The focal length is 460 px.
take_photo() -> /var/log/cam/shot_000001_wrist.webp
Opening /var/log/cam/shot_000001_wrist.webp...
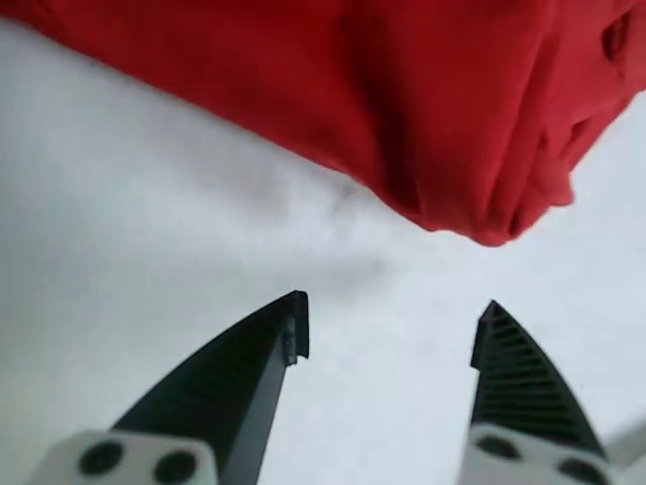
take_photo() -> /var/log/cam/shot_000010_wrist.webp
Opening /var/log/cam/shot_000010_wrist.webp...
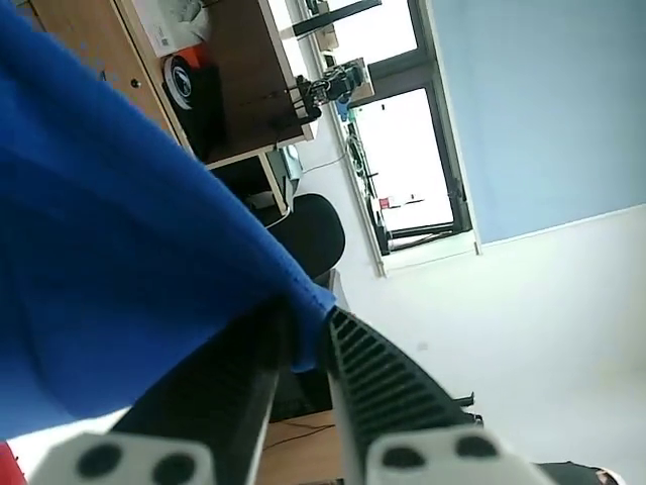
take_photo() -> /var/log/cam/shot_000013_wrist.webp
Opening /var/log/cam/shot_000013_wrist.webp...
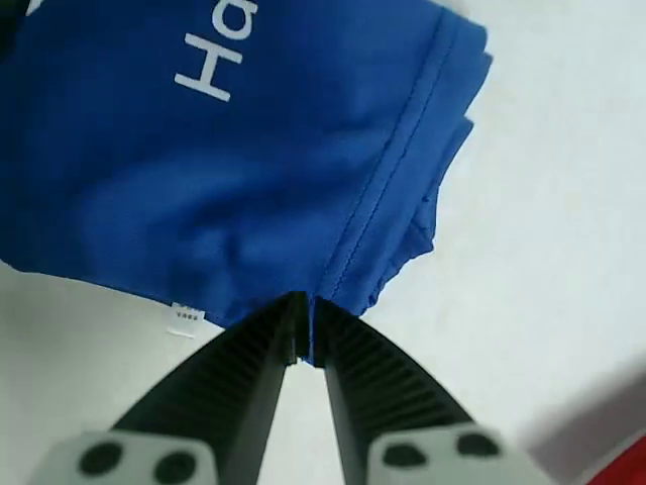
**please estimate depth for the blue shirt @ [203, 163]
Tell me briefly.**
Estimated at 16.9 cm.

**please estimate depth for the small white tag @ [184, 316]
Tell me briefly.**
Depth: 20.1 cm.

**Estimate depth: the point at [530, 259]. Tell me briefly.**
About 19.4 cm from the camera.

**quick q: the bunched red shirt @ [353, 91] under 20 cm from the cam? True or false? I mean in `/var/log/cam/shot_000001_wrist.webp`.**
True.

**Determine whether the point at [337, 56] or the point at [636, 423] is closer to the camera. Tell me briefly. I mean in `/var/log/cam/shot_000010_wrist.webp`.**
Going with the point at [337, 56].

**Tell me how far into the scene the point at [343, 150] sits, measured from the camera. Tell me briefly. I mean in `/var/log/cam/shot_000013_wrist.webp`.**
I'd say 16.9 cm.

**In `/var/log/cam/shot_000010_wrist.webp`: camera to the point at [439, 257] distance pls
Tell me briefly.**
About 245.5 cm.

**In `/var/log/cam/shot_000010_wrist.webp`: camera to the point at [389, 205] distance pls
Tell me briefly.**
250.5 cm.

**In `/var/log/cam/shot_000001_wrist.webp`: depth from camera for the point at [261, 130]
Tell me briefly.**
Its depth is about 12.0 cm.

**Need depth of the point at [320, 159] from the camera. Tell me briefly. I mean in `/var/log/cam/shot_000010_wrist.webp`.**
246.0 cm or so.

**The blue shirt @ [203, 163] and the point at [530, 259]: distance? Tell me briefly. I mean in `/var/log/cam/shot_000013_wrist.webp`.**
Estimated: 13.9 cm.

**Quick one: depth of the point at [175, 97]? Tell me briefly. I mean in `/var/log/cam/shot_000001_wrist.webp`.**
Looks like 13.0 cm.

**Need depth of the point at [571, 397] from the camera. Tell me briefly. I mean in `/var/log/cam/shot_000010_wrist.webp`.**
About 258.4 cm.

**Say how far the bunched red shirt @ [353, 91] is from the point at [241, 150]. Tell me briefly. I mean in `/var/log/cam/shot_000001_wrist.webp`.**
Estimated: 4.2 cm.

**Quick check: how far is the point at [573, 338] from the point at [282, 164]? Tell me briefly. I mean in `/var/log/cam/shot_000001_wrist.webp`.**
Roughly 11.6 cm in a straight line.

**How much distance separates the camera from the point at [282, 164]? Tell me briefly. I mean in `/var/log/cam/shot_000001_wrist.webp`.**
The depth is 13.7 cm.

